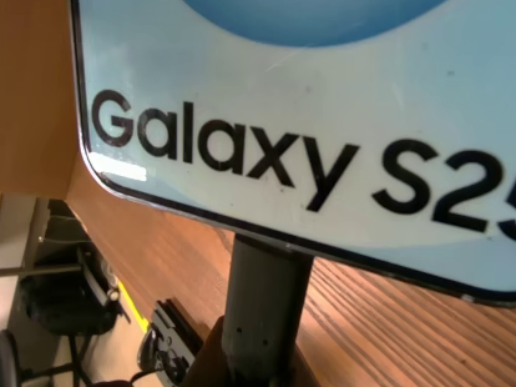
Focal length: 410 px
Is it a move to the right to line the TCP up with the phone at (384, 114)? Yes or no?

yes

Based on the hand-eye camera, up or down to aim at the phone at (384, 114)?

up

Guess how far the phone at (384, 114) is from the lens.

4 cm

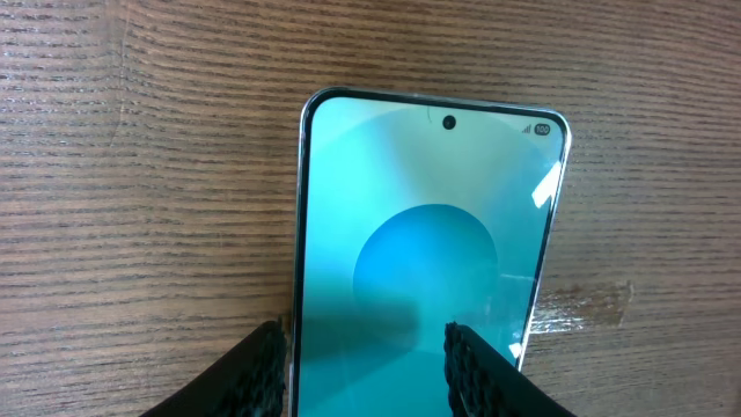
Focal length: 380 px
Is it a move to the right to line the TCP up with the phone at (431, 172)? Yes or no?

yes

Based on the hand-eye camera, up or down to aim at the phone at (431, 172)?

up

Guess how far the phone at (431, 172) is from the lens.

10 cm

